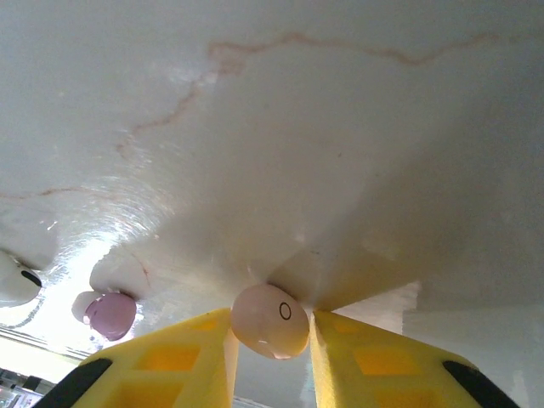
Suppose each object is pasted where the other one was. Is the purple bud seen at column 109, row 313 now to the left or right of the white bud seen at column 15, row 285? left
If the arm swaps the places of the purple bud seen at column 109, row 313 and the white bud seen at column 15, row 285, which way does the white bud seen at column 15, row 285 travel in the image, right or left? right
